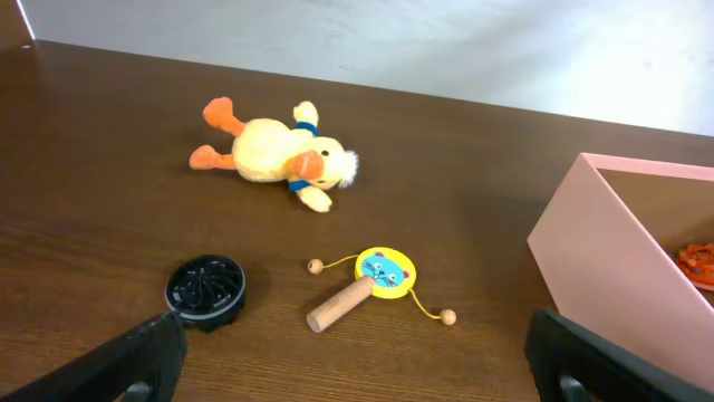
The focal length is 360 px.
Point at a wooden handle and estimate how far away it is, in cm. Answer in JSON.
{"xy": [333, 308], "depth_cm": 25.1}
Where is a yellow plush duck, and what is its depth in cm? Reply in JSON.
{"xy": [279, 154], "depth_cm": 33.7}
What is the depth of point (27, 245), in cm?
27.8
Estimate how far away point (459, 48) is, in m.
0.554
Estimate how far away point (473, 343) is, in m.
0.261
